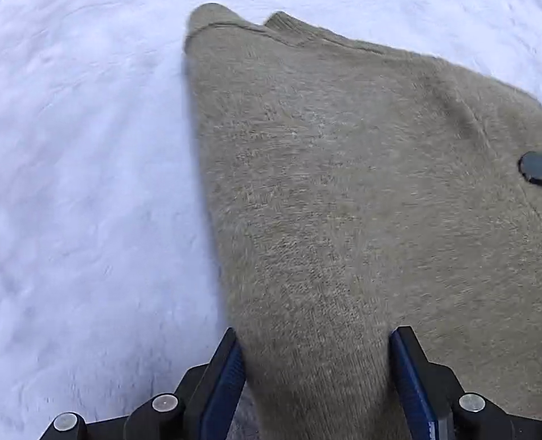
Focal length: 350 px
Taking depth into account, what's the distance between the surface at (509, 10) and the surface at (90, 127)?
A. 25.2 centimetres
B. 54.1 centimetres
B
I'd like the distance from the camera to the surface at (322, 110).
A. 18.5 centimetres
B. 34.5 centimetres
A
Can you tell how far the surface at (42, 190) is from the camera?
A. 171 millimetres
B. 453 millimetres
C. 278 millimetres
A
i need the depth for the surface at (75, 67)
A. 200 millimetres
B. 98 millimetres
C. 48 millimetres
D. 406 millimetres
A
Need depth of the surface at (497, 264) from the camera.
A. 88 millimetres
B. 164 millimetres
B
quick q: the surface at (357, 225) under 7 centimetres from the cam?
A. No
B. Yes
A
